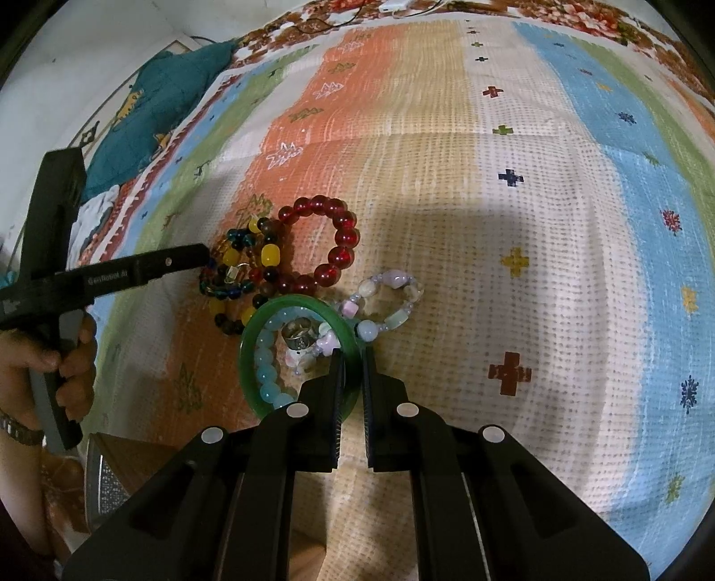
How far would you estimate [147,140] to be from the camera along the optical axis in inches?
16.16

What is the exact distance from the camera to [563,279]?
0.110 metres

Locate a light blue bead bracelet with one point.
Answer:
(267,362)

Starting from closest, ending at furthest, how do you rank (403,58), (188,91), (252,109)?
(403,58) < (252,109) < (188,91)

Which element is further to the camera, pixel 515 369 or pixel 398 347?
pixel 398 347

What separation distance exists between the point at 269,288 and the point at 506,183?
0.157 metres

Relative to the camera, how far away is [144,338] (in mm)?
197

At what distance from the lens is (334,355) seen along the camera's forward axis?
0.387ft

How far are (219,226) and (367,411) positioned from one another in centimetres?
20.8

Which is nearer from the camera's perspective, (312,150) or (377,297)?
(377,297)

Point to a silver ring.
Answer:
(299,335)

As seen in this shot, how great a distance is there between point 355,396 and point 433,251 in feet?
0.275

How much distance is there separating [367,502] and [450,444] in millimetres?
72

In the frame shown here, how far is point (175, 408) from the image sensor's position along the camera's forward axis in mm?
158

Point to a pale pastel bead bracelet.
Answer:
[389,294]

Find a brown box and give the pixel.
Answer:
(115, 465)

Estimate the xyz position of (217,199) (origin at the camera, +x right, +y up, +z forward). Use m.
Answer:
(-0.138, 0.093, 0.237)

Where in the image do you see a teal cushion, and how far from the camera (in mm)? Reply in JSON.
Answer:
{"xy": [170, 103], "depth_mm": 443}

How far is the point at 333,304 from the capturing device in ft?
0.478

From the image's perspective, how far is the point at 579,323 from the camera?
99mm

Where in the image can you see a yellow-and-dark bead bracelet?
(250,267)

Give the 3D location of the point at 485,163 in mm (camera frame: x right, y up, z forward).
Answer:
(84, 84, 151)

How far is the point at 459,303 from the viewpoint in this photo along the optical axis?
0.127 metres
